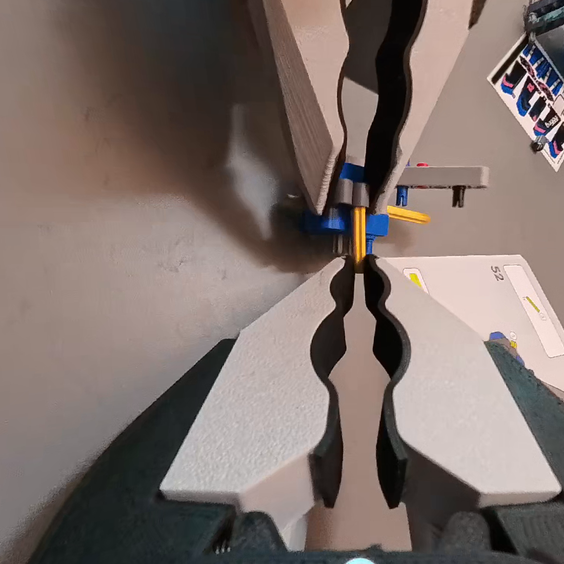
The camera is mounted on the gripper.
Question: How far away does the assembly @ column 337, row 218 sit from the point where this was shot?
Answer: About 14.5 centimetres

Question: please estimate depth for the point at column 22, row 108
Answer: About 15.0 centimetres

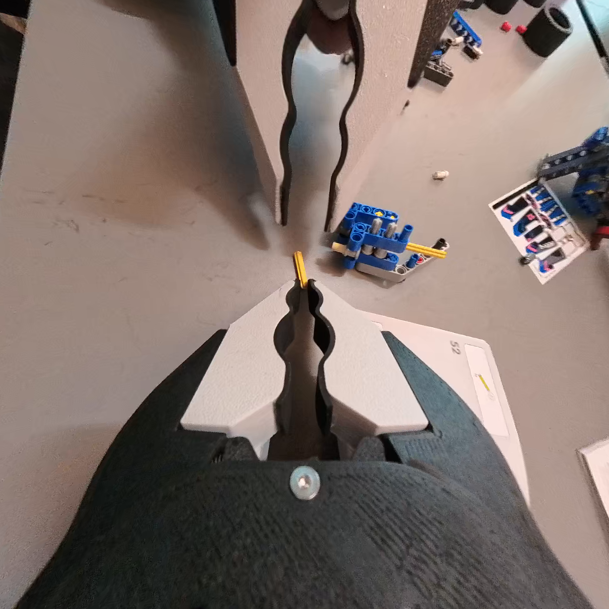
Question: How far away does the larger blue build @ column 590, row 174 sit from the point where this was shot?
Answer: About 21.9 centimetres

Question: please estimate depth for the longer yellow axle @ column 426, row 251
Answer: About 15.3 centimetres

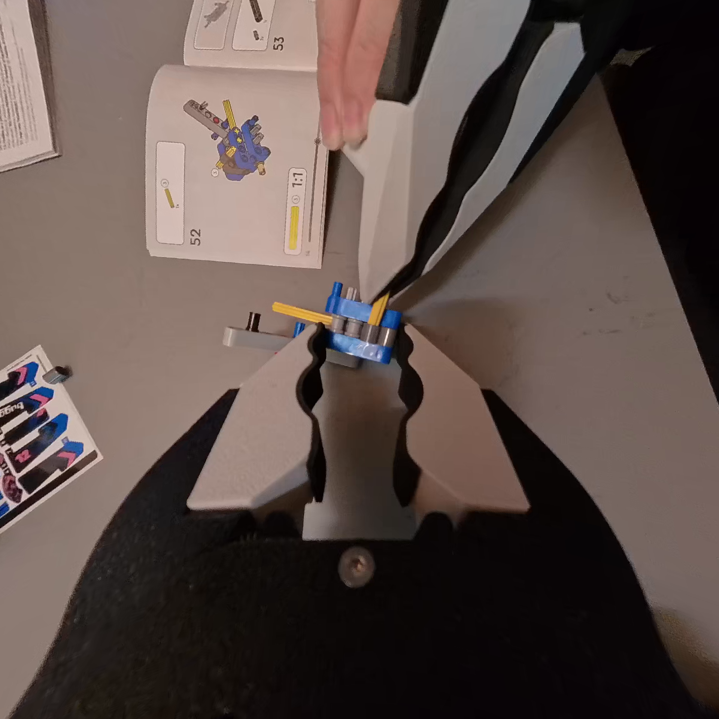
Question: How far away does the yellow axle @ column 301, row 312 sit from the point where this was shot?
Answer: About 14.9 centimetres

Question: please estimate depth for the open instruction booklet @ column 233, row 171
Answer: About 17.2 centimetres

